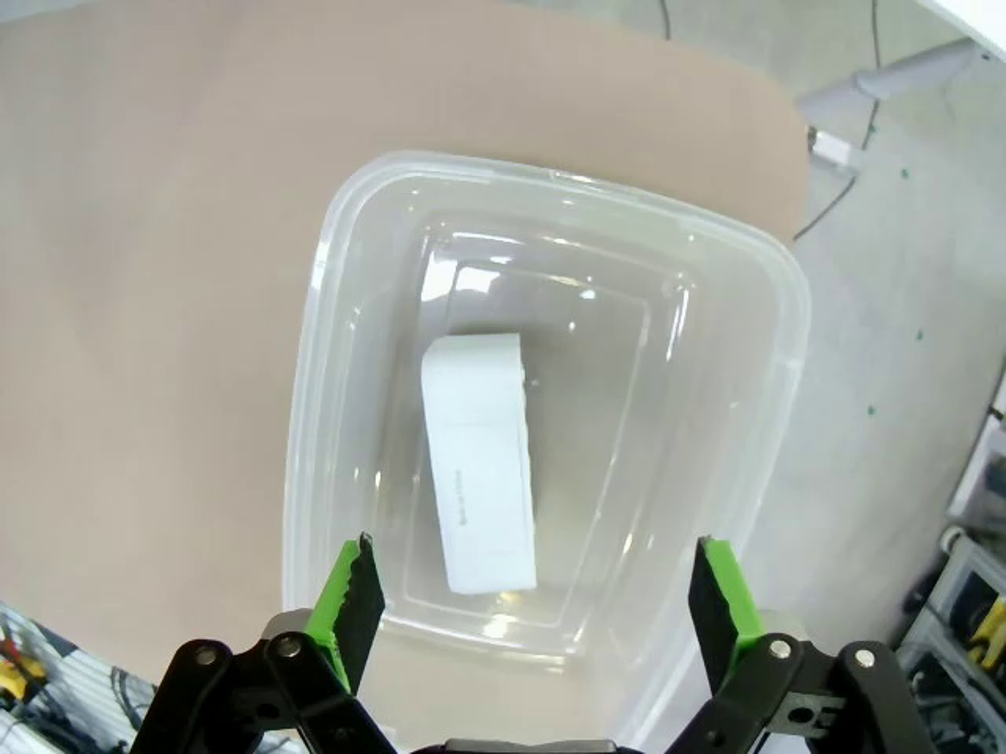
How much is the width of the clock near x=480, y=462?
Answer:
4.7 centimeters
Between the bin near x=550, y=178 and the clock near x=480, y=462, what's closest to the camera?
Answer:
the bin
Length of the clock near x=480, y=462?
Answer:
13.9 centimeters
